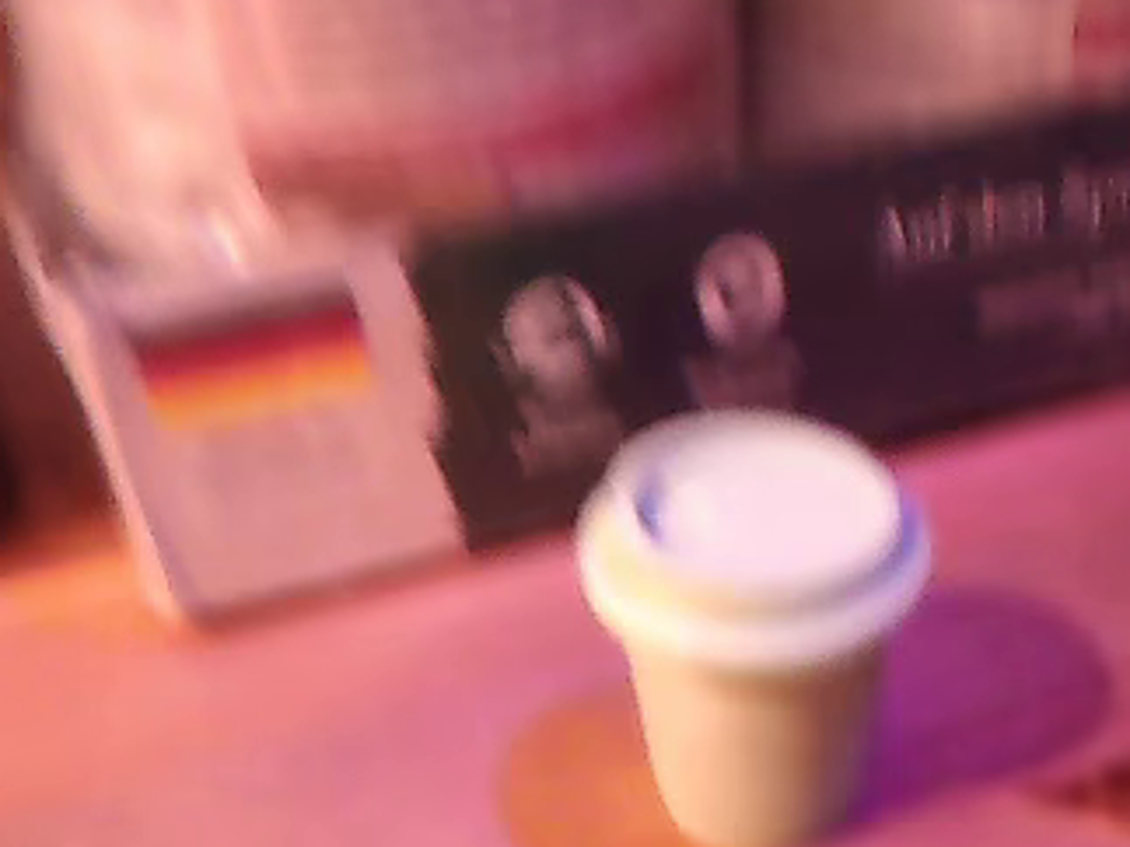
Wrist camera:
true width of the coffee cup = 33 millimetres
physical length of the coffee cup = 47 millimetres
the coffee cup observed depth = 159 millimetres
